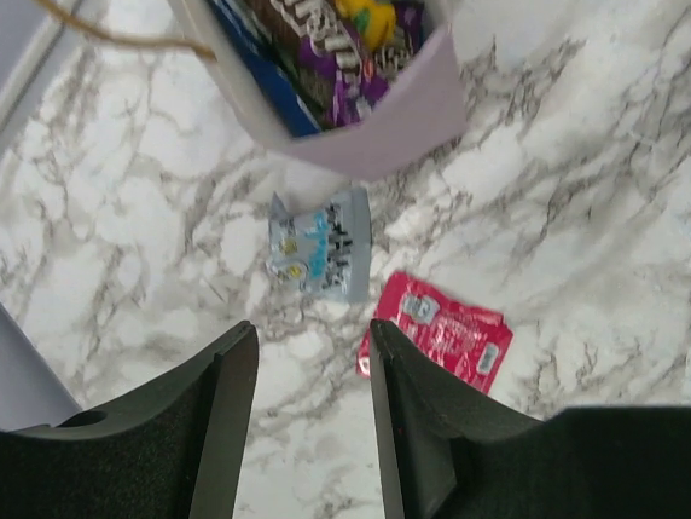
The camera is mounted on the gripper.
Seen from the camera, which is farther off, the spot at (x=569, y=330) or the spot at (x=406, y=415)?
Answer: The spot at (x=569, y=330)
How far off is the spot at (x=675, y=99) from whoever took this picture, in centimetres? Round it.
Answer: Roughly 31 centimetres
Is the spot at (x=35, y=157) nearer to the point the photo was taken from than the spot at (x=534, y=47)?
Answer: Nope
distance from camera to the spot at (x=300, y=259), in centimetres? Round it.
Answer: Roughly 36 centimetres
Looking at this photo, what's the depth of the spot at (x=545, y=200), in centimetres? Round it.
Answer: Roughly 34 centimetres
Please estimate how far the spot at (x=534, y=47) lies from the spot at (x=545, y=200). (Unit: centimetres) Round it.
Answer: Roughly 10 centimetres
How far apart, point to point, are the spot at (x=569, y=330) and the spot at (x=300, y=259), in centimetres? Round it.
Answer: Roughly 20 centimetres
